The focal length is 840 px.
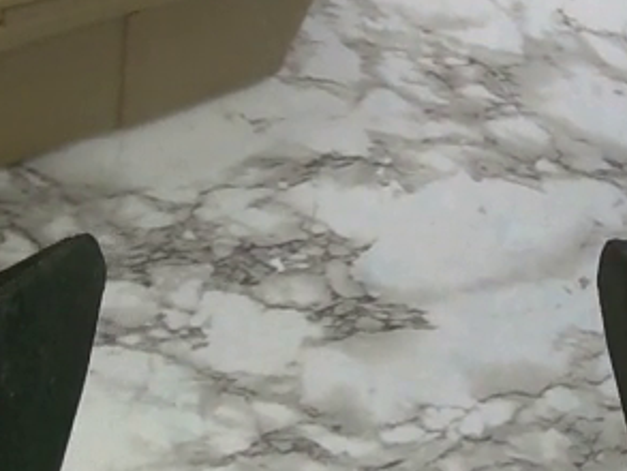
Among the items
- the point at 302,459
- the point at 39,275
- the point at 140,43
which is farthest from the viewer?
the point at 302,459

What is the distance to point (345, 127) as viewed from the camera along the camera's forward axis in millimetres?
502

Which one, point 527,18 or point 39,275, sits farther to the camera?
point 527,18

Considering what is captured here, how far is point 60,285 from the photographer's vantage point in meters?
0.136

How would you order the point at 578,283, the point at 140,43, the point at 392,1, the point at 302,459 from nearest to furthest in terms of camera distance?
the point at 140,43, the point at 302,459, the point at 578,283, the point at 392,1

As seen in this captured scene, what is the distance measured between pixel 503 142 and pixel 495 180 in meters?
0.030

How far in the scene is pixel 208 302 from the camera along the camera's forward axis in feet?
1.455

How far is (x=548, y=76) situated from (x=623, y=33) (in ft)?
0.275

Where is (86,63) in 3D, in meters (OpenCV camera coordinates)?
(-0.099, -0.076, 0.370)

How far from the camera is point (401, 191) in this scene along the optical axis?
1.622ft

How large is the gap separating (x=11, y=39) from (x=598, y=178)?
0.375 meters

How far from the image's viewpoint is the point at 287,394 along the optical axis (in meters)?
0.434

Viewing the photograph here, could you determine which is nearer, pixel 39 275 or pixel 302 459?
pixel 39 275

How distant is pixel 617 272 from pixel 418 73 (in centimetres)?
40.9

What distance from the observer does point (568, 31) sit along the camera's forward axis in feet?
1.890

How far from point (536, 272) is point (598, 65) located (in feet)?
0.573

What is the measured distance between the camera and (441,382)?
17.91 inches

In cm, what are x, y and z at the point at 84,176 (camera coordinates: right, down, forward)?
(-12.0, -3.2, 45.5)

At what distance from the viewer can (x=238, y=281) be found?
45.2cm

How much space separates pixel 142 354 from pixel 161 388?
1.9cm

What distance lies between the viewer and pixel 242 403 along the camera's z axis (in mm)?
428

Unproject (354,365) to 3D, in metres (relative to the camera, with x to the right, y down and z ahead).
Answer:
(0.022, 0.067, 0.448)
